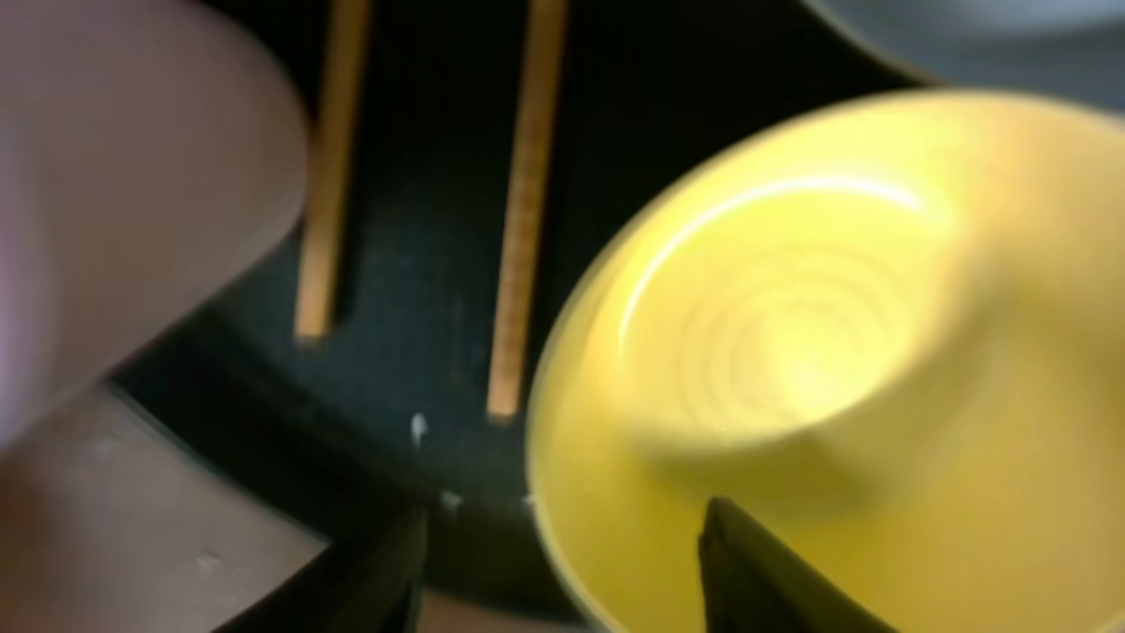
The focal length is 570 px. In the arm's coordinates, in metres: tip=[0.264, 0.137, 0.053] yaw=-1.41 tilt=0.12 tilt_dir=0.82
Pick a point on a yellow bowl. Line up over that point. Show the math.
Yellow bowl: at (837, 341)
Spot straight below the gripper: (572, 390)
Error right in the picture ≈ 0.064 m
Error up in the picture ≈ 0.013 m
Picture right, in the arm's axes = (cos(yaw), sin(yaw)) = (cos(-1.41), sin(-1.41)) = (0.160, -0.987)
Picture up, in the arm's axes = (-sin(yaw), cos(yaw)) = (0.987, 0.160)
Move = error right × picture right + error up × picture up = 0.064 × (0.160, -0.987) + 0.013 × (0.987, 0.160) = (0.023, -0.061) m
New position = tip + move = (0.264, 0.137) + (0.023, -0.061) = (0.287, 0.076) m
Length of the move = √(0.023² + (-0.061)²) = 0.065 m
Lined up before the move (within 0.02 m)? 0.065 ≥ 0.02, so no
